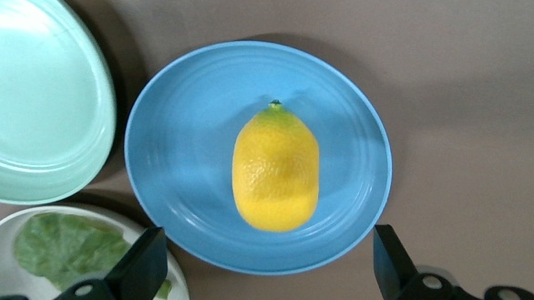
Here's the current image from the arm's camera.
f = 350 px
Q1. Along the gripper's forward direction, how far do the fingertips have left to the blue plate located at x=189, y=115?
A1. roughly 11.0 cm

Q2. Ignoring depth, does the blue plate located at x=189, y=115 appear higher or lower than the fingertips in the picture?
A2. higher

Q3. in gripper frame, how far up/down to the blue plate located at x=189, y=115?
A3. up: 3.8 cm

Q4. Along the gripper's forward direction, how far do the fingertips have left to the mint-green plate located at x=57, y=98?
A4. roughly 11.8 cm

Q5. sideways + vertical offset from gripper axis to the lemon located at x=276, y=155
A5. right: 0.1 cm / up: 2.0 cm

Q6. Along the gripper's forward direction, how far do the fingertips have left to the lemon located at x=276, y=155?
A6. roughly 5.8 cm

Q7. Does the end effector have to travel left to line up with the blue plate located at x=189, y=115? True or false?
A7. true

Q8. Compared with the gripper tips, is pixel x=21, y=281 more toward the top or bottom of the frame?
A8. bottom

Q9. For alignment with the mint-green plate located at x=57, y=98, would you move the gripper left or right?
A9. left

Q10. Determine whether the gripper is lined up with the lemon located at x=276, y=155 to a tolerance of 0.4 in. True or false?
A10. false

